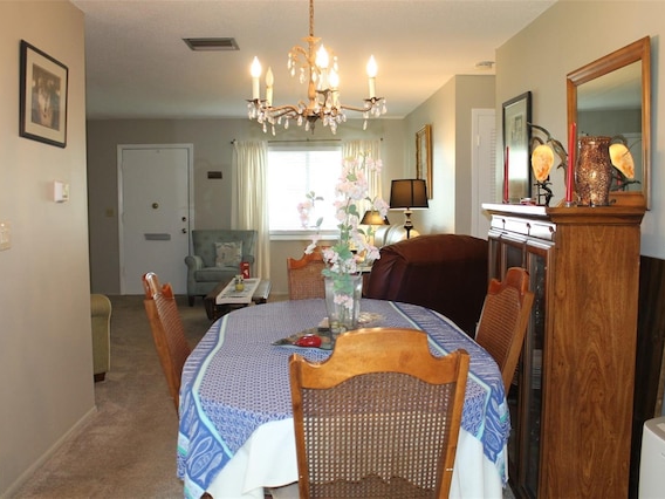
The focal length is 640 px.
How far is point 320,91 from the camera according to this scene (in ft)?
9.81

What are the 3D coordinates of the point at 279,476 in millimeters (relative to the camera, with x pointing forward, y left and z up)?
(1600, 133, -567)

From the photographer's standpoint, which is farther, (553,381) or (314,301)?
(314,301)

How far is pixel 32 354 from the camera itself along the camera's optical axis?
2895 mm

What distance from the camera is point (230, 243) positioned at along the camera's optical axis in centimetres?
808

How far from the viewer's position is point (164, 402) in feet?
12.8

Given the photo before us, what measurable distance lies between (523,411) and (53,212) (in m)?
2.35

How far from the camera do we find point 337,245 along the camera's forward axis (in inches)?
86.0

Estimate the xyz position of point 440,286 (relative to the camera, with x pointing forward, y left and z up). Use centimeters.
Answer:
(398, -67, -23)

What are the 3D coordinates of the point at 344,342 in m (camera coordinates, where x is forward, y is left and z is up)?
(1.37, -0.03, -0.20)

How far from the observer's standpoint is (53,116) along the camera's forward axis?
122 inches

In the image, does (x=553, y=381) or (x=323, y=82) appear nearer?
(x=553, y=381)

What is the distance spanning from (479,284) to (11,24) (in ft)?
9.59

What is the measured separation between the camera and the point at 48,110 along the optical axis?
305cm

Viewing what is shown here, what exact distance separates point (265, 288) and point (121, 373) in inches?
73.0

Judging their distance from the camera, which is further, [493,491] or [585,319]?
[585,319]

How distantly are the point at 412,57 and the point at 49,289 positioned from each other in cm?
308

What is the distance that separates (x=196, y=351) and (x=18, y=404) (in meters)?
1.16

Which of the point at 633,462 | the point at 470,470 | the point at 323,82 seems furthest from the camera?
the point at 323,82

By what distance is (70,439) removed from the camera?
329 centimetres

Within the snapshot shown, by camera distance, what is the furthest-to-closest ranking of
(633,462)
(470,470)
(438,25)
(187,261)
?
(187,261) > (438,25) > (633,462) > (470,470)

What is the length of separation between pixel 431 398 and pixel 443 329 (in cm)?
100

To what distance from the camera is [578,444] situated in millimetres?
2278
